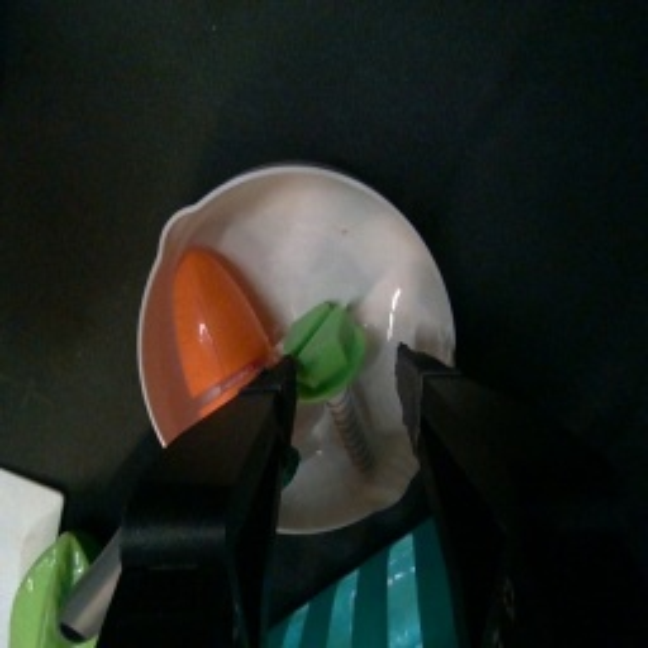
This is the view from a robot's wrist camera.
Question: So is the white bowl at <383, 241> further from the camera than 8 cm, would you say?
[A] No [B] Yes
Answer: B

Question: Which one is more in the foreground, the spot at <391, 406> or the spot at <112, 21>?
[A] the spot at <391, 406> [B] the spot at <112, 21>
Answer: B

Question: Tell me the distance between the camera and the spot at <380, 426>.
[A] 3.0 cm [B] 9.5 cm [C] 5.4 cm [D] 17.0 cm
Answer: D

